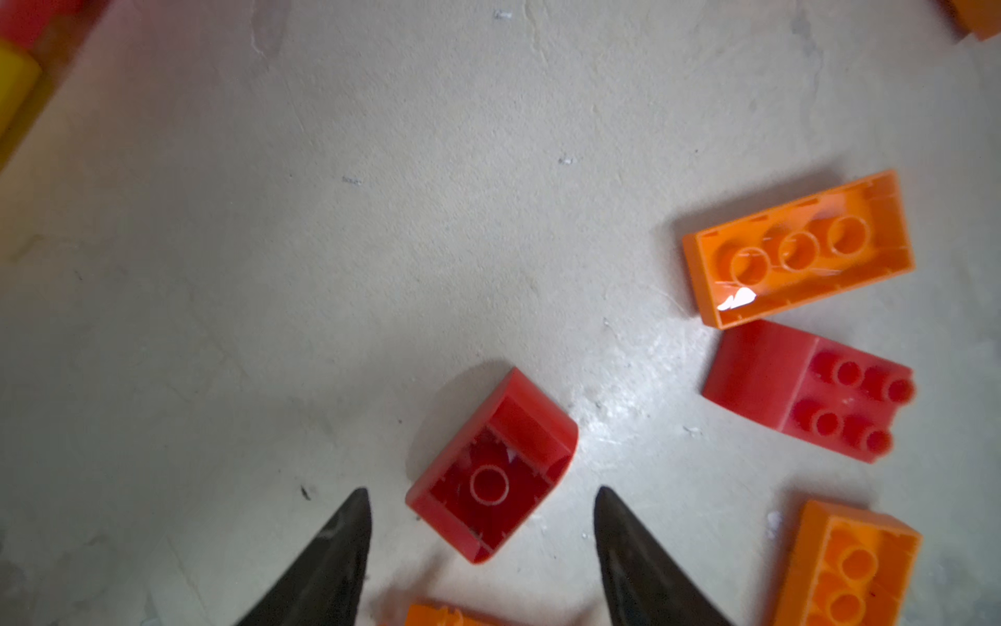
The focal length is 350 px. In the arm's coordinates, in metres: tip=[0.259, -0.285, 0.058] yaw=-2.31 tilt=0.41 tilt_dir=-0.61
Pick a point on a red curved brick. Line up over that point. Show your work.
Red curved brick: pixel (490, 466)
Where the gripper would land: (488, 458)
Error right in the picture ≈ 0.001 m
Error up in the picture ≈ -0.001 m
Picture right, in the arm's axes = (cos(yaw), sin(yaw)) = (cos(-2.31), sin(-2.31)) = (-0.674, -0.739)
Picture up, in the arm's axes = (-sin(yaw), cos(yaw)) = (0.739, -0.674)
Move = error right · picture right + error up · picture up = 0.001 · (-0.674, -0.739) + (-0.001) · (0.739, -0.674) = (-0.001, 0.000) m
Target = tip + move = (0.259, -0.285) + (-0.001, 0.000) = (0.258, -0.285) m
Distance to move = √((-0.001)² + 0.000²) = 0.001 m
Lined up before moving (within 0.02 m)? 0.001 < 0.02, so yes
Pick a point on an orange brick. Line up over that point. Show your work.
Orange brick: pixel (796, 249)
Where the gripper would land: (488, 458)
Error right in the picture ≈ 0.105 m
Error up in the picture ≈ 0.066 m
Picture right, in the arm's axes = (cos(yaw), sin(yaw)) = (cos(-2.31), sin(-2.31)) = (-0.674, -0.739)
Picture up, in the arm's axes = (-sin(yaw), cos(yaw)) = (0.739, -0.674)
Move = error right · picture right + error up · picture up = 0.105 · (-0.674, -0.739) + 0.066 · (0.739, -0.674) = (-0.022, -0.122) m
Target = tip + move = (0.259, -0.285) + (-0.022, -0.122) = (0.237, -0.407) m
Distance to move = √((-0.022)² + (-0.122)²) = 0.124 m
Lined up before moving (within 0.02 m)? 0.124 ≥ 0.02, so no
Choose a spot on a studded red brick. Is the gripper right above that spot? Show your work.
Studded red brick: pixel (807, 390)
Where the gripper would land: (488, 458)
Error right in the picture ≈ 0.104 m
Error up in the picture ≈ 0.022 m
Picture right, in the arm's axes = (cos(yaw), sin(yaw)) = (cos(-2.31), sin(-2.31)) = (-0.674, -0.739)
Picture up, in the arm's axes = (-sin(yaw), cos(yaw)) = (0.739, -0.674)
Move = error right · picture right + error up · picture up = 0.104 · (-0.674, -0.739) + 0.022 · (0.739, -0.674) = (-0.054, -0.092) m
Target = tip + move = (0.259, -0.285) + (-0.054, -0.092) = (0.205, -0.377) m
Distance to move = √((-0.054)² + (-0.092)²) = 0.107 m
Lined up (within 0.02 m)? 0.107 ≥ 0.02, so no
